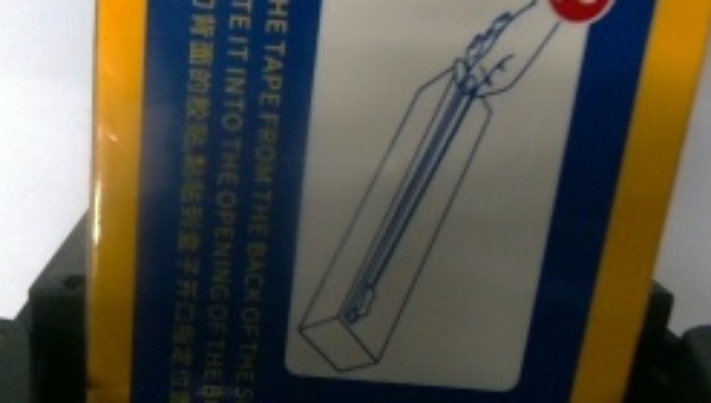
Point (105, 260) sits 6.7 cm from the camera.
Along the camera's viewing axis, point (660, 64) is 7.0 cm out.
The scene depth at point (536, 280) is 7.3 cm.
